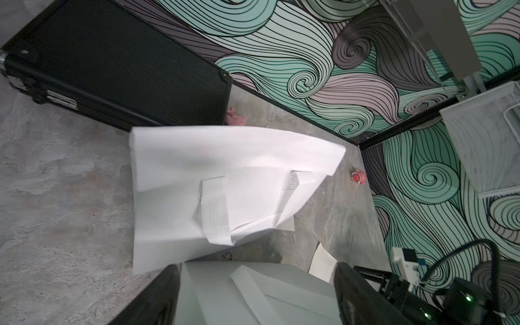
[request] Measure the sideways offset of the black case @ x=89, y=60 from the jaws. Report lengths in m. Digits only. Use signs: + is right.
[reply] -0.256
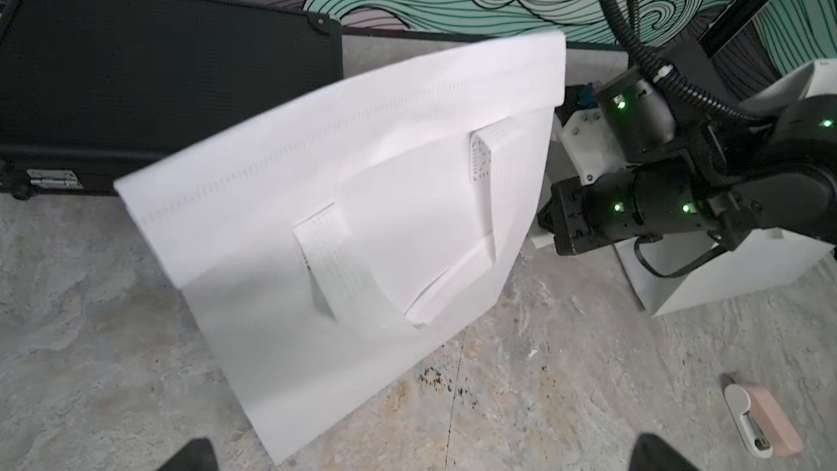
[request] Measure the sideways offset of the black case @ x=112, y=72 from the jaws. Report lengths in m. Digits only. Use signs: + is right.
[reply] -0.275
